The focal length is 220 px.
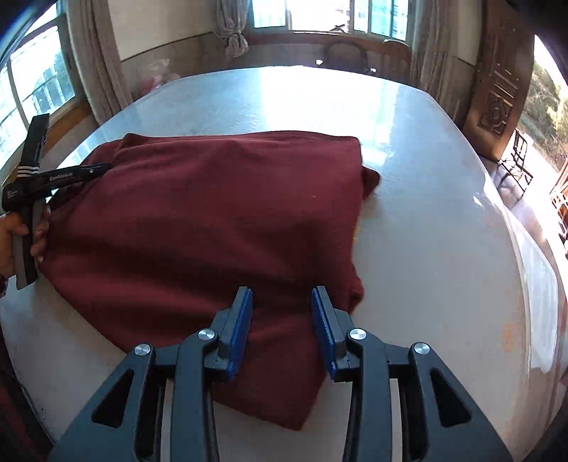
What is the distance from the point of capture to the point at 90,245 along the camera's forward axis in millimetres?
168

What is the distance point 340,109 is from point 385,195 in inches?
8.89

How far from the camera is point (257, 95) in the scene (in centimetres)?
39.3

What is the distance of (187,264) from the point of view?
0.15 metres

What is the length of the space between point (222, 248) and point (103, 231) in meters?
0.14

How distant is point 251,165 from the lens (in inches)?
7.57

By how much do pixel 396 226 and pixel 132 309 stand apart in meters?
0.24

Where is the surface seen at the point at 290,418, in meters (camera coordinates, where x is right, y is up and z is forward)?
(0.007, -0.108, 0.102)

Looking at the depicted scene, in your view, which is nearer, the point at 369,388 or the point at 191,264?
the point at 369,388

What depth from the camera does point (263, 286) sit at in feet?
0.48

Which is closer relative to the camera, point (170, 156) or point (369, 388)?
point (369, 388)

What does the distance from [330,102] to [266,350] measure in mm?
422

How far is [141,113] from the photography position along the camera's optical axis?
449 mm

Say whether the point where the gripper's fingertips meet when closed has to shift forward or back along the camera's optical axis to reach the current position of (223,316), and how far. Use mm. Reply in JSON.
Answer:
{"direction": "back", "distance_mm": 32}

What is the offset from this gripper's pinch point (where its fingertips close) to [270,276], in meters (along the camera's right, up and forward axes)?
(-0.007, 0.012, 0.019)

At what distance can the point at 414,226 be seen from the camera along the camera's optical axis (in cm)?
18.3

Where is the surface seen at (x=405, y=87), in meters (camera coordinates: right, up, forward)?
(0.372, 0.448, 0.449)

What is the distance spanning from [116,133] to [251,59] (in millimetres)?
2610

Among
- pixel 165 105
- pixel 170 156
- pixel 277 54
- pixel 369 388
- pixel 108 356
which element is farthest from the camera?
pixel 277 54

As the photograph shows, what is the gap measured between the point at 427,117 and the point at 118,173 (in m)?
0.56

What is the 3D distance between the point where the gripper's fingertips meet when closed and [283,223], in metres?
0.06

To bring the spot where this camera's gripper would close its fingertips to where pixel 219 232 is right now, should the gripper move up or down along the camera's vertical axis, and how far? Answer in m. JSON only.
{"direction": "up", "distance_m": 0.042}

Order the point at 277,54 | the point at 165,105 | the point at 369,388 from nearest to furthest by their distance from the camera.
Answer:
the point at 369,388 → the point at 165,105 → the point at 277,54

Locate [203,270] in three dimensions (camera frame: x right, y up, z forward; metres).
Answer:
(-0.053, -0.021, 0.149)

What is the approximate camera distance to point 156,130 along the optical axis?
0.34 metres

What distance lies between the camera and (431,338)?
0.12m

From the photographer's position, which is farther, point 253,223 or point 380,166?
point 380,166
